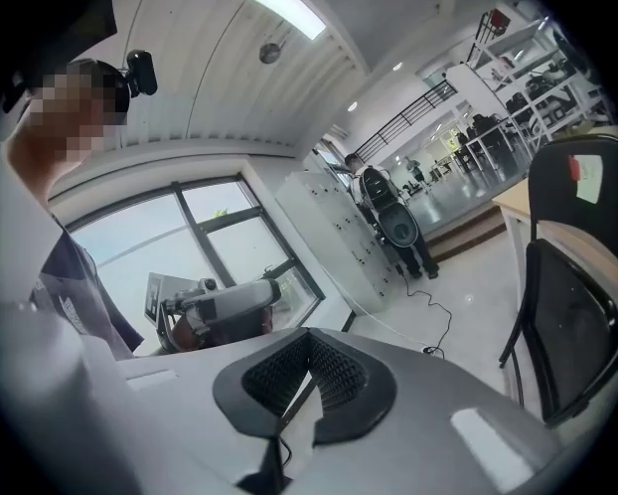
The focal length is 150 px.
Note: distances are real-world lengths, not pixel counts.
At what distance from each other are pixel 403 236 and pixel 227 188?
2176 mm

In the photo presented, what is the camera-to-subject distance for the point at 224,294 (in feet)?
0.416

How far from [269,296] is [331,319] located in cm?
161.8

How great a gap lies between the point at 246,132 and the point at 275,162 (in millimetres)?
623

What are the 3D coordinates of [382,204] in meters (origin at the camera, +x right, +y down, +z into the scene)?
(0.725, -0.433, 1.384)

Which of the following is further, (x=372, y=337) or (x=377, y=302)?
(x=377, y=302)

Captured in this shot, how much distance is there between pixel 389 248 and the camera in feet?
7.942

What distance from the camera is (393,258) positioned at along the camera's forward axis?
2416 millimetres

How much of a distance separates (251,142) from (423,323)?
117.12 inches

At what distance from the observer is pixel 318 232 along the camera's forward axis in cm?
161.8

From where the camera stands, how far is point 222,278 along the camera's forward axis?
1.271 metres

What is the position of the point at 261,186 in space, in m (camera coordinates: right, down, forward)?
(-0.601, -0.782, 1.802)

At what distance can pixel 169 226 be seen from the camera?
1.169m

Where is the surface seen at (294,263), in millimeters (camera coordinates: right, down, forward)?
(-186, 212, 1919)

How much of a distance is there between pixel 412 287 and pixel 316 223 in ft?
4.354

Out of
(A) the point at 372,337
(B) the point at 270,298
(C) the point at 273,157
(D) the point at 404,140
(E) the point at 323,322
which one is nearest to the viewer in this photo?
(B) the point at 270,298

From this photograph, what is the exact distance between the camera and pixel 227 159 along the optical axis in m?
1.590

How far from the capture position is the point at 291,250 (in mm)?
1927

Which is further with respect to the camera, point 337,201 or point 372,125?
point 372,125

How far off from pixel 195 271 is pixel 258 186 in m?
1.270

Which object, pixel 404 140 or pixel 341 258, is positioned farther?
pixel 404 140

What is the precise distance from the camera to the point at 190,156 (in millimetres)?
1274

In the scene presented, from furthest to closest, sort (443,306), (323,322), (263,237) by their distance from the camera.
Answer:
1. (263,237)
2. (323,322)
3. (443,306)
